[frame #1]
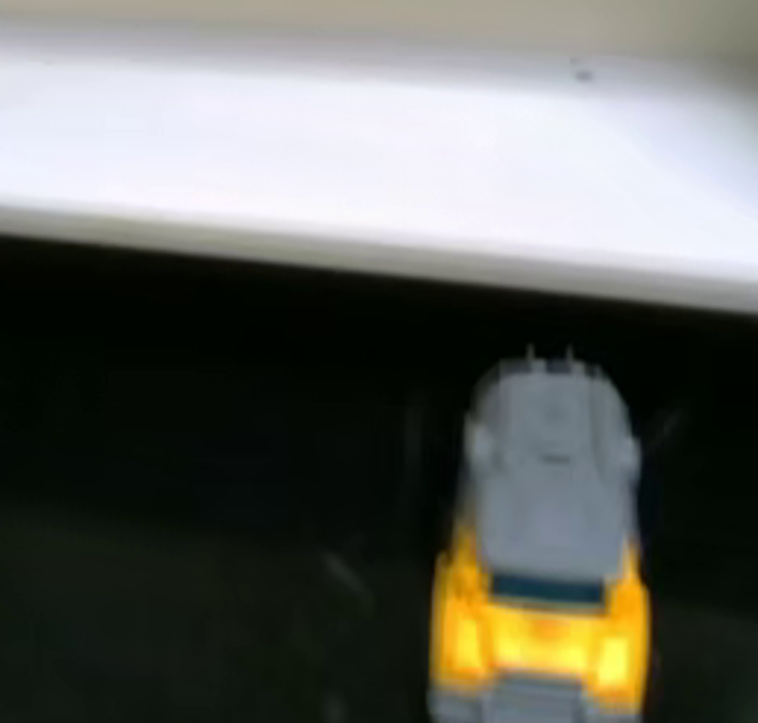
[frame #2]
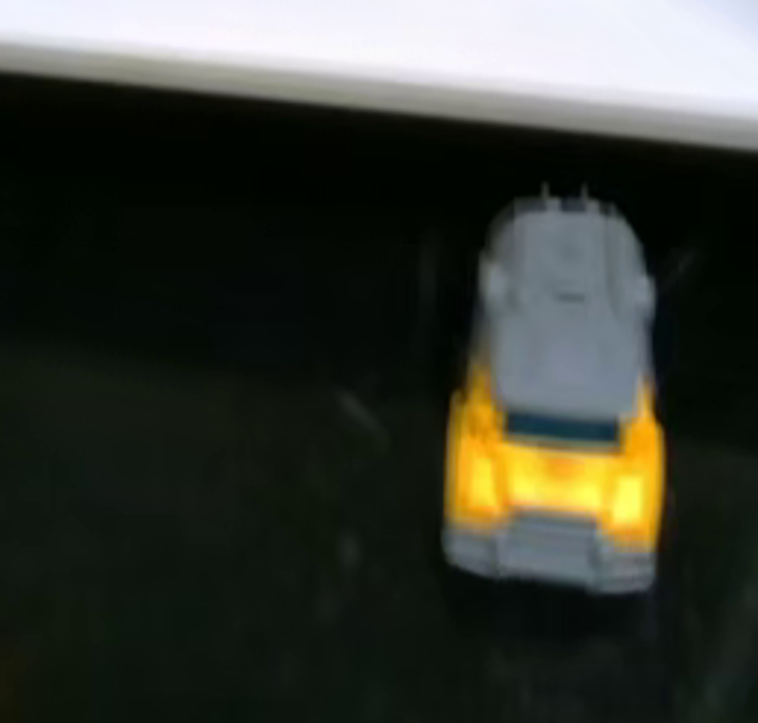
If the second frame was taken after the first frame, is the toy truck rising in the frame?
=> yes
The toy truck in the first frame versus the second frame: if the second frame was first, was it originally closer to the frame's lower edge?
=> no
